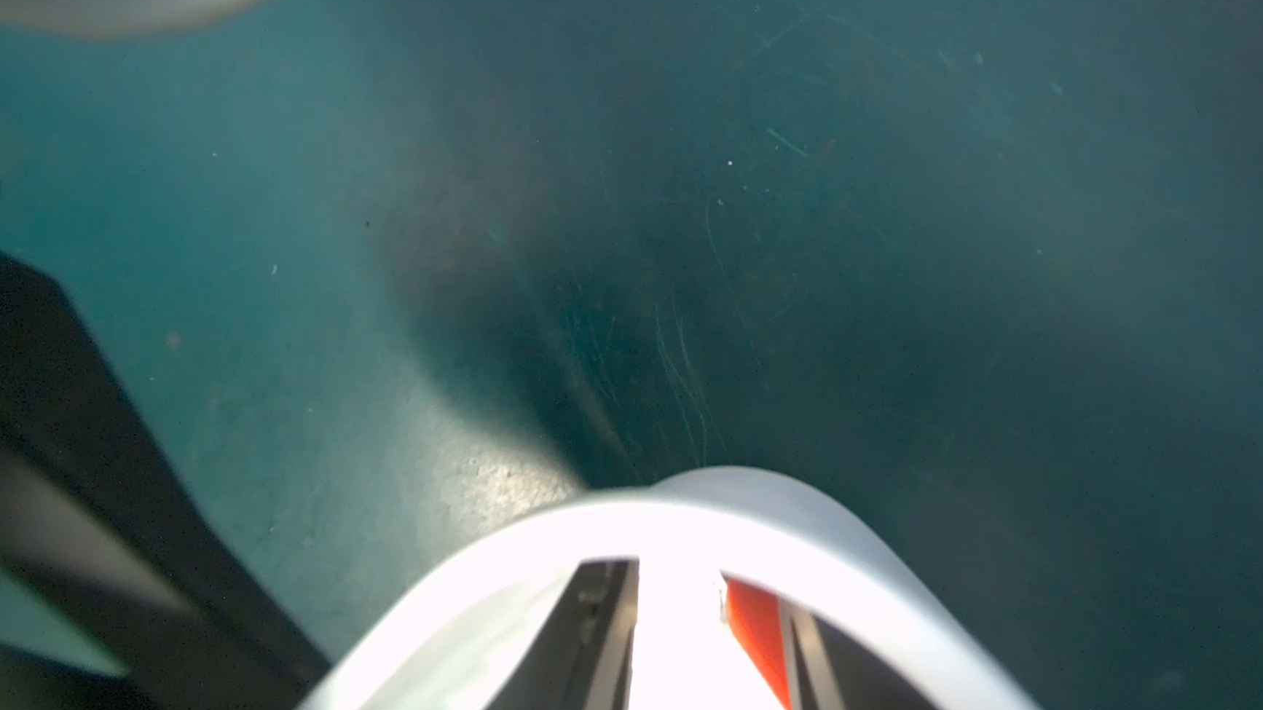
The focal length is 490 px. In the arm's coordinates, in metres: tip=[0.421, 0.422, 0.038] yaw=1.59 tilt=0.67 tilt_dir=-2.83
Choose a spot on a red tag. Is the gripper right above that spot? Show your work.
Red tag: pixel (757, 627)
Going straight down, the gripper lands at: (722, 569)
Gap right in the picture: about 0.007 m
Gap up in the picture: about -0.011 m
Picture right, in the arm's axes = (cos(yaw), sin(yaw)) = (cos(1.59), sin(1.59)) = (-0.019, 1.000)
Picture up, in the arm's axes = (-sin(yaw), cos(yaw)) = (-1.000, -0.019)
Move = gap right * picture right + gap up * picture up = 0.007 * (-0.019, 1.000) + (-0.011) * (-1.000, -0.019) = (0.011, 0.007) m
Goal = tip + move = (0.421, 0.422) + (0.011, 0.007) = (0.432, 0.429) m
Distance to move = sqrt(0.011^2 + 0.007^2) = 0.013 m
Lined up (within 0.02 m)? 0.013 < 0.02, so yes
